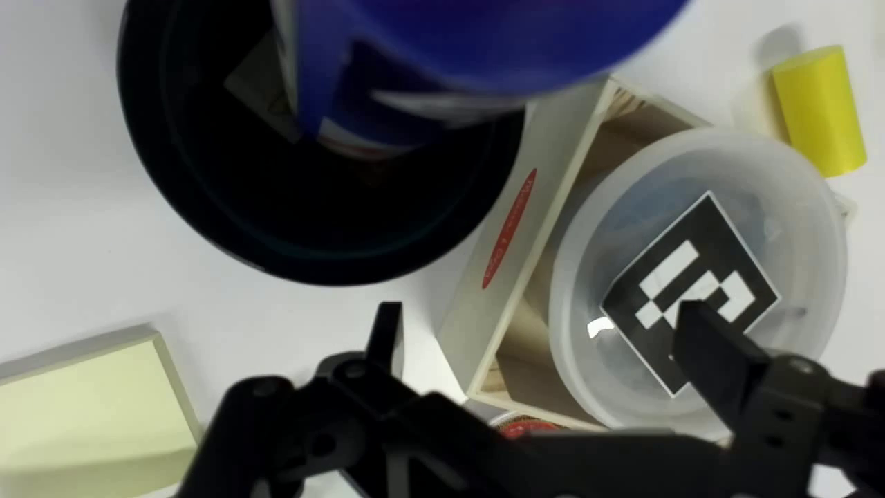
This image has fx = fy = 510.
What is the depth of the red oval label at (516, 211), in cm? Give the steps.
Real size ≈ 5.5 cm
Opposite edges: (483, 288), (535, 169)
Apparent size = √((535 − 483)² + (288 − 169)²) = 130 px
Depth = focal length × real size / apparent size = 510 × 5.5 / 130 = 21.6 cm
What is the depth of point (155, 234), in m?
0.218
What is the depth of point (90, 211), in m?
0.210
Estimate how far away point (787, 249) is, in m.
0.196
